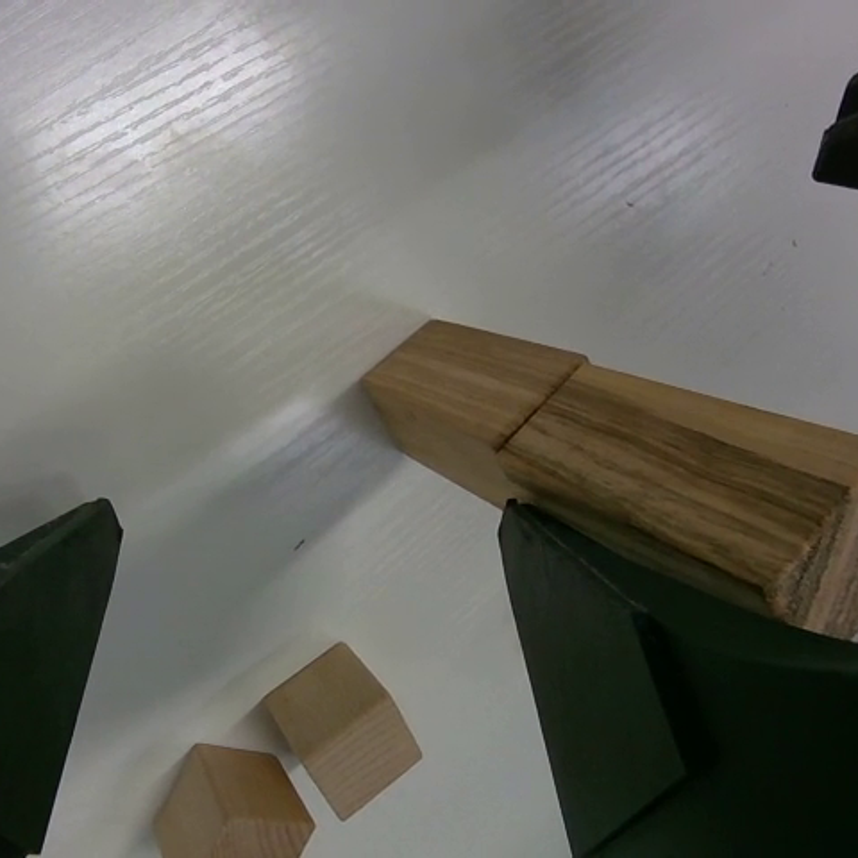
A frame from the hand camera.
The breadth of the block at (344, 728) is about 0.03 meters.
